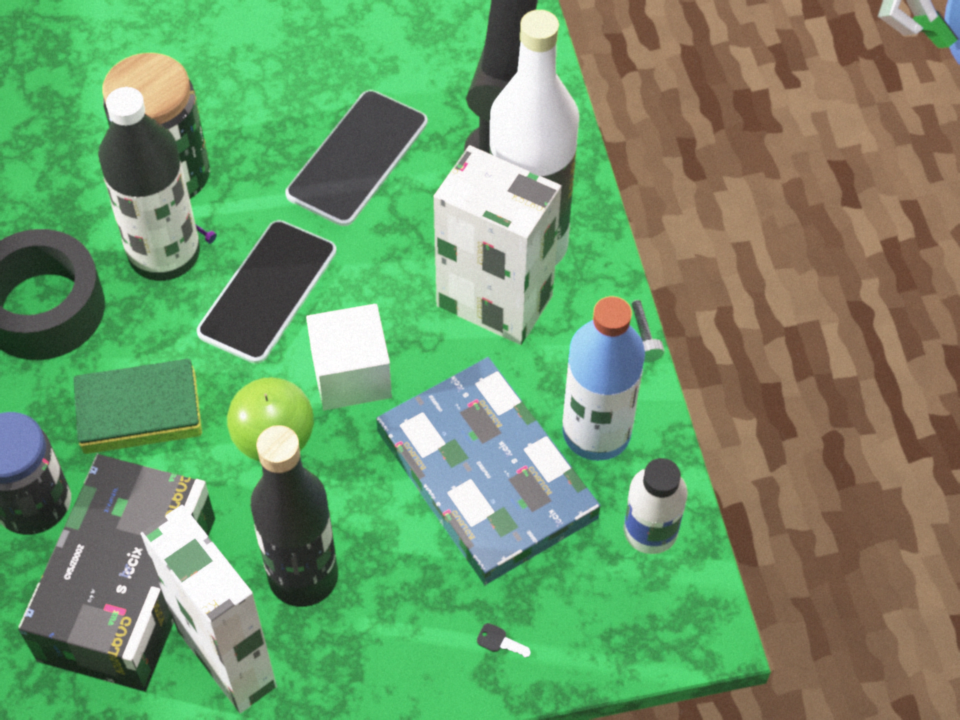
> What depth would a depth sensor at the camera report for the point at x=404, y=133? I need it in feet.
approx. 5.6ft
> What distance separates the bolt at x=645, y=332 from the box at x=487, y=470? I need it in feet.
approx. 0.7ft
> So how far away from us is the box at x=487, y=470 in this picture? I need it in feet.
approx. 4.9ft
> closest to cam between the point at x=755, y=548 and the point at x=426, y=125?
the point at x=426, y=125
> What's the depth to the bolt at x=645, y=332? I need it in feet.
approx. 5.1ft
